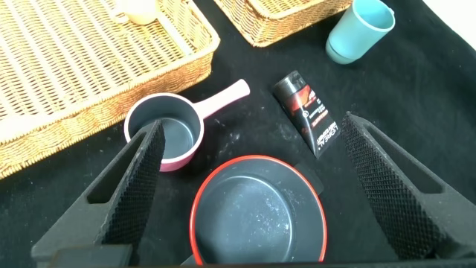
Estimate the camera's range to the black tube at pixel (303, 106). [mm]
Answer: 357 millimetres
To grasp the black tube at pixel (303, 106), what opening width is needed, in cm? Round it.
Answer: 6 centimetres
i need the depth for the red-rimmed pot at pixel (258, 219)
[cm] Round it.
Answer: 31 centimetres
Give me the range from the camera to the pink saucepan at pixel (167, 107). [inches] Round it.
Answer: 12 inches
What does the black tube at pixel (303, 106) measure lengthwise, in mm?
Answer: 127 millimetres
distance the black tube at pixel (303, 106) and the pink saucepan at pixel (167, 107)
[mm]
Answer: 194 millimetres
